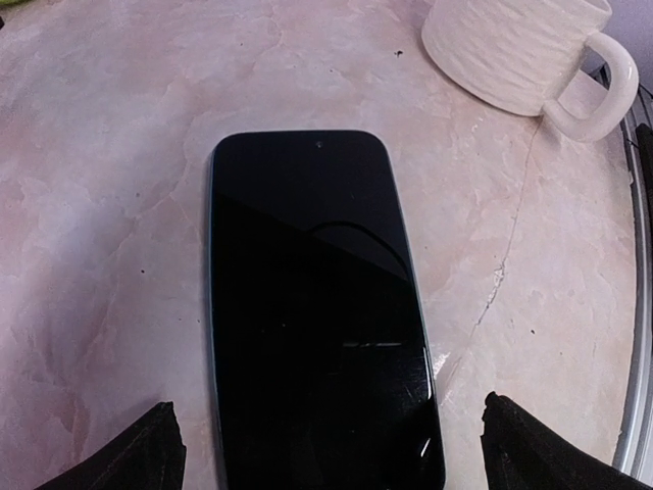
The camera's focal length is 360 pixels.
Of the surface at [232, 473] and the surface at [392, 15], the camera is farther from the surface at [392, 15].
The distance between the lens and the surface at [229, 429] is 10.0 centimetres.
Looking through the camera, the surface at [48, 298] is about 10.9 centimetres away.
